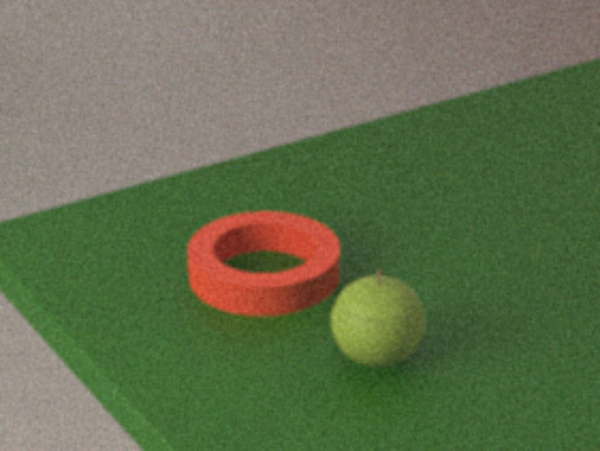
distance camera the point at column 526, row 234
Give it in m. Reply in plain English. The camera's distance to the point at column 526, row 234 comes out to 1.102m.
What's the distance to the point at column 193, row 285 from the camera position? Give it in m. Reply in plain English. Seen from the camera, the point at column 193, row 285 lies at a depth of 1.029m.
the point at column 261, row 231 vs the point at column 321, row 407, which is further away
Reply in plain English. Between the point at column 261, row 231 and the point at column 321, row 407, the more distant from the lens is the point at column 261, row 231.
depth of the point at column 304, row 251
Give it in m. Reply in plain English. The distance from the camera to the point at column 304, row 251 is 1.065m.
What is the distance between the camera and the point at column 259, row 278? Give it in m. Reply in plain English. From the lens, the point at column 259, row 278 is about 0.997m away.
